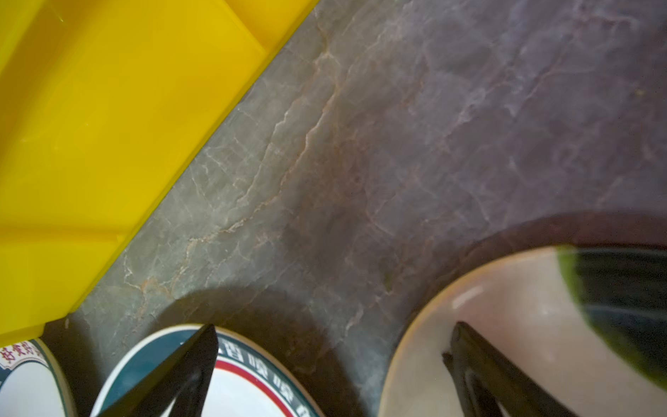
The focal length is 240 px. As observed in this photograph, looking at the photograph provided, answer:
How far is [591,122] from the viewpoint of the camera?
0.092m

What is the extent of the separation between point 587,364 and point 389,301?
69 millimetres

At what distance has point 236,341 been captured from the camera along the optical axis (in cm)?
11.1

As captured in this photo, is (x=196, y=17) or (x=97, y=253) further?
(x=97, y=253)

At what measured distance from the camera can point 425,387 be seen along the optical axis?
0.314ft

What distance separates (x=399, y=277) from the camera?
0.358 ft

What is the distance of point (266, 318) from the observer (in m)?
0.129

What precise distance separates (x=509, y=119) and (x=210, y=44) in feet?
0.457

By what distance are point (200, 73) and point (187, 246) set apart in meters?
0.098

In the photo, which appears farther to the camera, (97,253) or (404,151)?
(97,253)

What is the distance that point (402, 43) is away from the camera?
12.0 centimetres

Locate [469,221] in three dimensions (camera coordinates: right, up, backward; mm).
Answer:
(58, -5, -103)

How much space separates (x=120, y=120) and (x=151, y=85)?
0.83 inches

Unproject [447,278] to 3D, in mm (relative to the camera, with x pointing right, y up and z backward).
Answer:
(49, -28, -103)

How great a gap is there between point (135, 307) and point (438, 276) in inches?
7.67

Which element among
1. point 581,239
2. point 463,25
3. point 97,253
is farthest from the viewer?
point 97,253

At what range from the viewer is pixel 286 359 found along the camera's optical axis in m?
0.122

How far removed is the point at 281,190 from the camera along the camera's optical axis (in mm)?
135

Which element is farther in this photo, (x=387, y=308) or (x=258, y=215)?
(x=258, y=215)

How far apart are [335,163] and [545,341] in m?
0.108

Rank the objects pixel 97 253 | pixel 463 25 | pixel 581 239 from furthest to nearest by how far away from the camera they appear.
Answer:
pixel 97 253
pixel 463 25
pixel 581 239

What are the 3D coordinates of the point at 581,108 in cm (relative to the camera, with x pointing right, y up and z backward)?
(9.7, 3.6, -9.4)

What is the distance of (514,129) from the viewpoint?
100 millimetres
